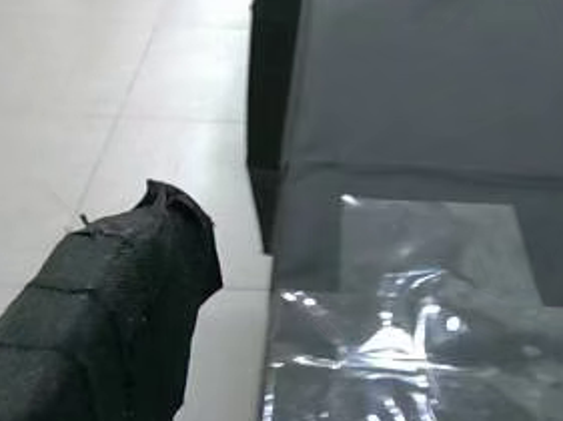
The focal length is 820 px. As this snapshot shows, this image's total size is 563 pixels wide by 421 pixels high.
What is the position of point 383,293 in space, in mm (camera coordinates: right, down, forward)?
(28, 23, 227)

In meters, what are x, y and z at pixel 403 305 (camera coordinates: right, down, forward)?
(0.033, 0.026, 0.223)

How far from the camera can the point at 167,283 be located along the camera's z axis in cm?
9.3

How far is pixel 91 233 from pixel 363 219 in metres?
0.173

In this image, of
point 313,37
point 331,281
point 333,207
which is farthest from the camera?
point 313,37

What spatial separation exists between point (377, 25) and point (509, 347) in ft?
0.724

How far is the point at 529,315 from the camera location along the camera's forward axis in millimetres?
220

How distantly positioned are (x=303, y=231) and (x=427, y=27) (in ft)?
0.590

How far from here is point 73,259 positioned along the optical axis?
3.39 inches

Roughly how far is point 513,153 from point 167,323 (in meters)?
0.227

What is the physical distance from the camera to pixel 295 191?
0.272 meters

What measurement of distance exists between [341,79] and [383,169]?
0.072 metres

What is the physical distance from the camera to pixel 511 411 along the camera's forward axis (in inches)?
7.55

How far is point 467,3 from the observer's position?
42.2 cm

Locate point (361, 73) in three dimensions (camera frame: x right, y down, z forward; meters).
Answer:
(0.034, -0.057, 0.346)

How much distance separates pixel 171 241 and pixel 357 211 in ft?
0.558

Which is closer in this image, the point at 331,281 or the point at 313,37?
the point at 331,281

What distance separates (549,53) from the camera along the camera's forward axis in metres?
0.373

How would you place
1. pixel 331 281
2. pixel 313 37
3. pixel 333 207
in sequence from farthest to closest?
pixel 313 37, pixel 333 207, pixel 331 281

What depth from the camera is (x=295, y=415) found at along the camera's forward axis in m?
0.194

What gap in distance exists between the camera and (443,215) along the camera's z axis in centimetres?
25.9

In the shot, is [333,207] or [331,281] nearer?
[331,281]

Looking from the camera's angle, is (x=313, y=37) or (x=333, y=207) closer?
(x=333, y=207)
